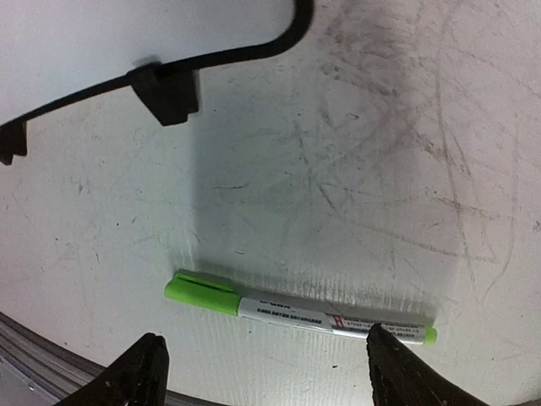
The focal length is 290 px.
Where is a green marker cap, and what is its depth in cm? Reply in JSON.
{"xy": [198, 292], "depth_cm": 14.1}
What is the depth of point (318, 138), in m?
0.121
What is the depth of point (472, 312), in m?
0.117
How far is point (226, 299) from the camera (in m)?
0.138
